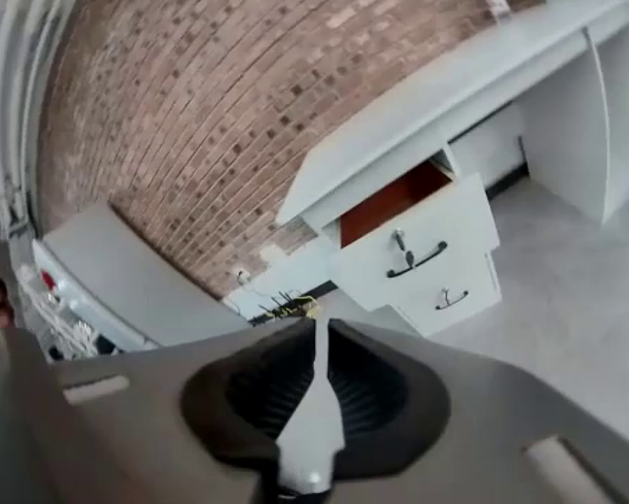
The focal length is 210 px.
Input: Between the drawer seen at x=408, y=215 and the spot at x=178, y=264, what's the distance (centimeters)? Return JSON.
Output: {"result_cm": 161.6}
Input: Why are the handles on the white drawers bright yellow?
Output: They aren't yellow; the drawer handles are black.
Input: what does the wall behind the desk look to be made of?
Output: Brick, or a brick-look finish
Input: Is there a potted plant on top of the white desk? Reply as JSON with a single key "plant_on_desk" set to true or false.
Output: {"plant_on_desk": false}
Input: How far from the camera would you say the drawer seen at x=408, y=215 is (centimeters)? Return JSON.
Output: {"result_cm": 30.8}
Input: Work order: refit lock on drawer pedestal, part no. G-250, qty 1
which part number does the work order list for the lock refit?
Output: The work order lists part number G-250.
